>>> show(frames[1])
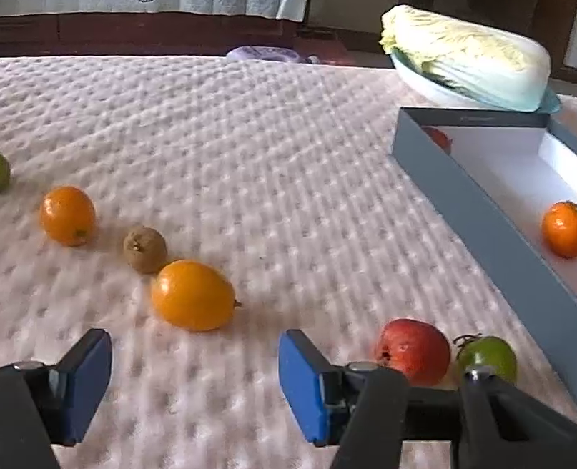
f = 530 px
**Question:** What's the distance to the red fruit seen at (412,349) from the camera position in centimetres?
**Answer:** About 22.5 cm.

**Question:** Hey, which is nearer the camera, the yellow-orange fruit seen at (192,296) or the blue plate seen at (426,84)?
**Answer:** The yellow-orange fruit, I think.

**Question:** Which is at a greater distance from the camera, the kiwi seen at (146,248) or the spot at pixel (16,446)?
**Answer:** The kiwi seen at (146,248) is more distant.

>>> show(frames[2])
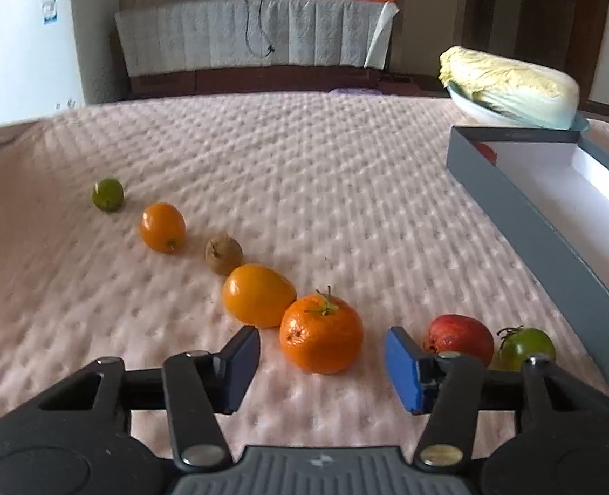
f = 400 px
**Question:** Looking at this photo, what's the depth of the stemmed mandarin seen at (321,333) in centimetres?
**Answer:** I'd estimate 17.0 cm.

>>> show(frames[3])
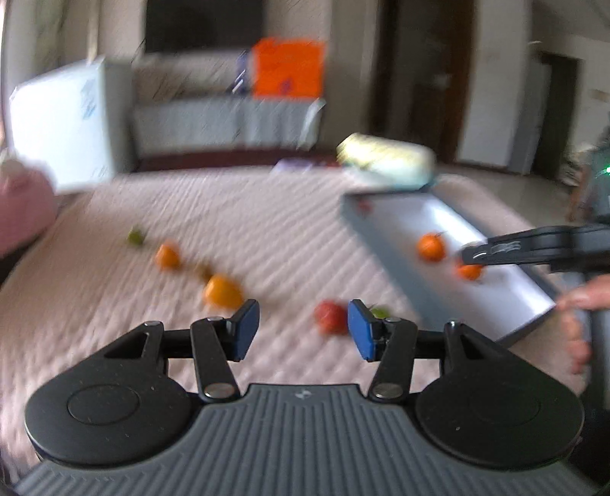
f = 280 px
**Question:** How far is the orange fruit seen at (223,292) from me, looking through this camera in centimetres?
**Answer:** Its depth is about 25.5 cm.

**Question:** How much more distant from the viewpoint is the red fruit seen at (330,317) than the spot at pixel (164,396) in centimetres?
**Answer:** Looks like 18.4 cm.

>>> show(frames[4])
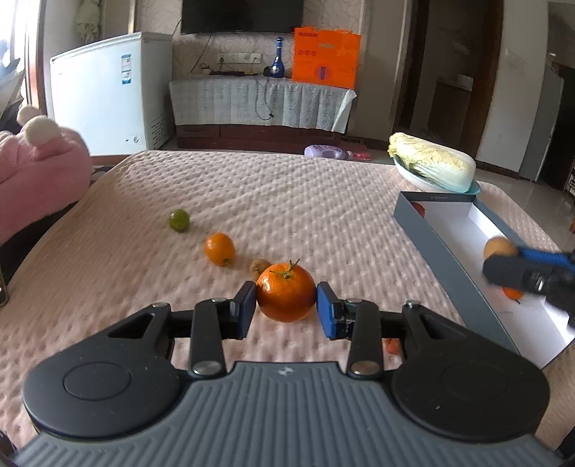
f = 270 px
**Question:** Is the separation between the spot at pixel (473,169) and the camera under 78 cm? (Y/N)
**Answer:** Y

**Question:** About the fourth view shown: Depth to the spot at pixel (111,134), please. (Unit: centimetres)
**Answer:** The camera is 144.1 cm from the spot at pixel (111,134).

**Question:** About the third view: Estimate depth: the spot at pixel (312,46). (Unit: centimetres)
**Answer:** The camera is 140.4 cm from the spot at pixel (312,46).

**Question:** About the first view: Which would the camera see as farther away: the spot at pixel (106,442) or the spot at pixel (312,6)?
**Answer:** That's the spot at pixel (312,6).

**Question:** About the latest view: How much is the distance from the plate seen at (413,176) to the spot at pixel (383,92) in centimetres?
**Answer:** It's about 182.2 cm.

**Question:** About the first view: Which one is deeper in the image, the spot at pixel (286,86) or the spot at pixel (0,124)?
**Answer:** The spot at pixel (286,86), it's more distant.

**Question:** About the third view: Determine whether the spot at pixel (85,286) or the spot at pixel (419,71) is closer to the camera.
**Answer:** That would be the spot at pixel (85,286).

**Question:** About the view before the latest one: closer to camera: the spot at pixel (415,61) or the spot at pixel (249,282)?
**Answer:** The spot at pixel (249,282) is closer.

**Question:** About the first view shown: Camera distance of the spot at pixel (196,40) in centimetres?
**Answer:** It's roughly 171.9 cm from the lens.

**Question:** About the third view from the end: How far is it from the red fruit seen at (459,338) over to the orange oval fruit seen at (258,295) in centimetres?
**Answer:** The distance is about 10.1 cm.

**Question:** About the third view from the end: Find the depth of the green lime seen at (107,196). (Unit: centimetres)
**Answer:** Maybe 28.8 cm.

